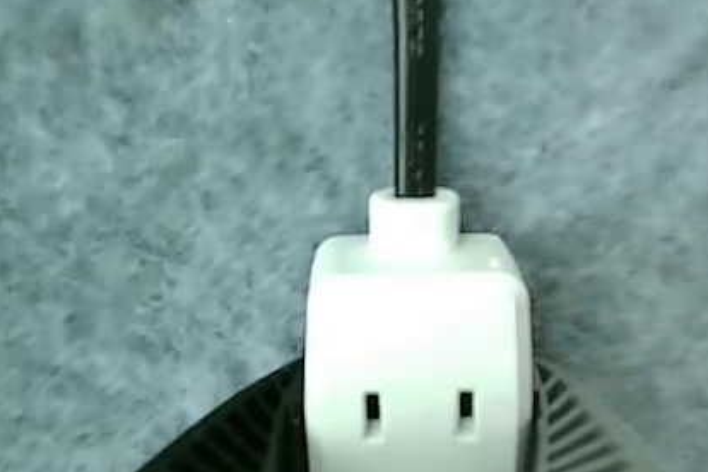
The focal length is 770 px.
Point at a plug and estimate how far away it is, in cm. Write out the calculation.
Pixel: (418, 306)
Endpoints: (305, 389), (531, 389)
Size in pixels = 531 − 305 = 226 px
True size ≈ 3.2 cm
Depth = focal length × true size ÷ size in pixels = 770 × 3.2 ÷ 226 = 10.9 cm
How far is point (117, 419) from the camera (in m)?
0.162
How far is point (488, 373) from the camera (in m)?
0.110
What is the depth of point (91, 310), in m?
0.151
